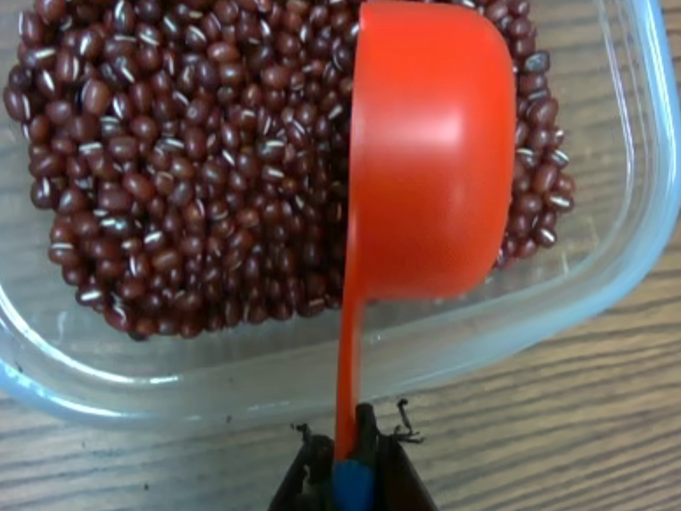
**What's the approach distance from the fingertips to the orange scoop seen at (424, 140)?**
It's 3.3 centimetres.

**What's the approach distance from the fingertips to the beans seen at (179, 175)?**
It's 6.3 centimetres.

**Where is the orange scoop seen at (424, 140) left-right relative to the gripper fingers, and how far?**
1.0 centimetres to the right.

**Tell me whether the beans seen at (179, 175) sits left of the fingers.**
Yes.

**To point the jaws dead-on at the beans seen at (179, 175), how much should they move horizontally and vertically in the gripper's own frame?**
It's 4.7 centimetres to the left and 3.2 centimetres up in the gripper's frame.

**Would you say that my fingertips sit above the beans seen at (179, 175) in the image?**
No.

